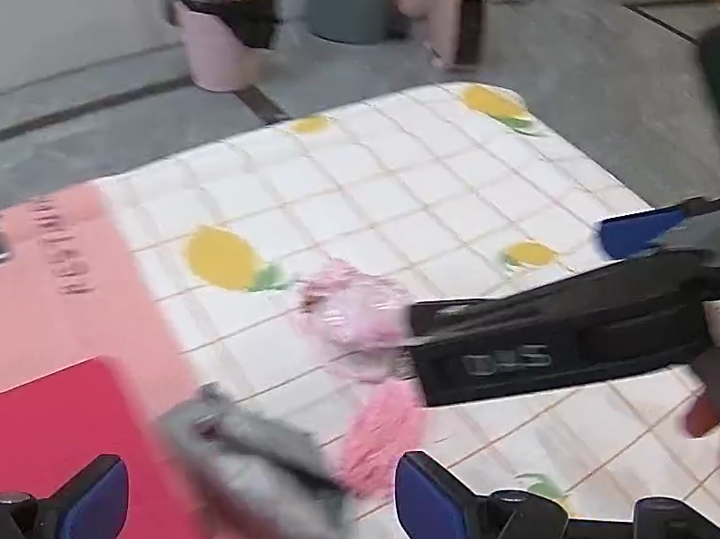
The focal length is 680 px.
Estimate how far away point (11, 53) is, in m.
1.440
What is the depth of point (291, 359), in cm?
39.1
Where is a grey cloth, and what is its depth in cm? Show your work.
Pixel: (260, 471)
Endpoints: (228, 520), (297, 429)
Size in pixels = sqrt((297 - 228)^2 + (520 - 429)^2) = 114 px
Physical size: about 5.6 cm
Distance from the camera = focal length * physical size / size in pixels = 680 * 5.6 / 114 = 33.4 cm
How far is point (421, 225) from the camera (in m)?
0.475
